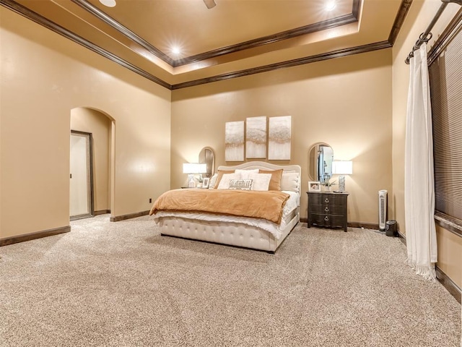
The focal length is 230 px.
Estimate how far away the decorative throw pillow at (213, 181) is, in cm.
523.0
